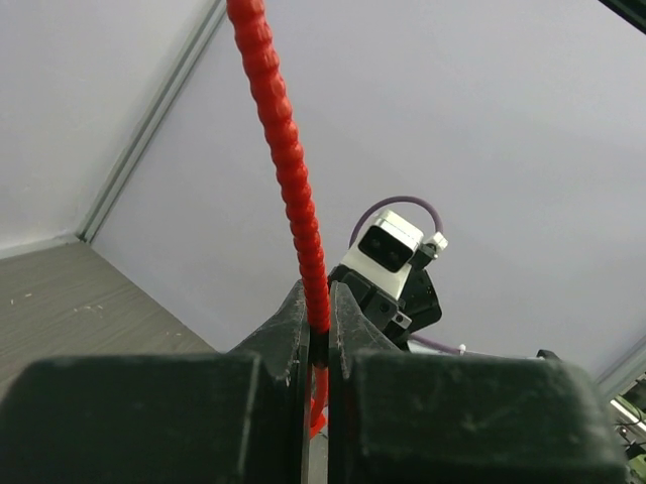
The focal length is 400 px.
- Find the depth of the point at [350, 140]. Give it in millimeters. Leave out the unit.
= 750
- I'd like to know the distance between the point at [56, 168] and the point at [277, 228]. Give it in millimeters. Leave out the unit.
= 401
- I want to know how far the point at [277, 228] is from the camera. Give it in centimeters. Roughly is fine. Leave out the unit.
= 81
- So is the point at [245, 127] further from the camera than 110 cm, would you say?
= Nope.
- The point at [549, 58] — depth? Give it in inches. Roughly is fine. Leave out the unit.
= 26
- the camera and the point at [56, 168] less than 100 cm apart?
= Yep.
